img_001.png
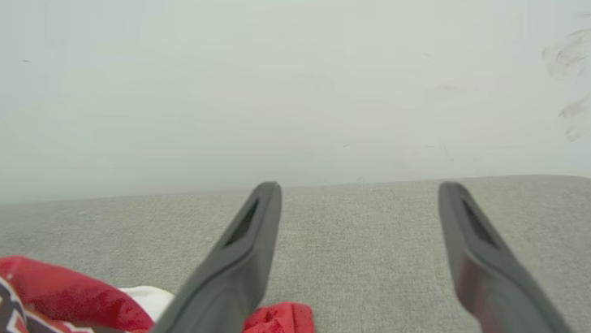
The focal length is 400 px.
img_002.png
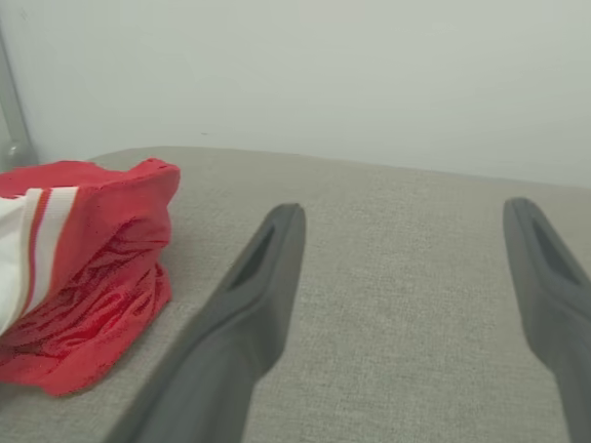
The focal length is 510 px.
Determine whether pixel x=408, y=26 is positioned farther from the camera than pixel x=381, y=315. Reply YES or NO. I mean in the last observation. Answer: YES
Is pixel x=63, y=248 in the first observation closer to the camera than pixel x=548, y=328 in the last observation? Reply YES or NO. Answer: NO
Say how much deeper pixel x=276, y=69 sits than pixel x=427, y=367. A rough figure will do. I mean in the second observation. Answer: 41 cm
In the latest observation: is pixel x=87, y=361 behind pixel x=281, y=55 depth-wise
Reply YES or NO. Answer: NO
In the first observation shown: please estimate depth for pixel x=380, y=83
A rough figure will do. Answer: 60 cm
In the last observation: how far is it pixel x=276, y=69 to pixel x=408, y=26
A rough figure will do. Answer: 18 cm
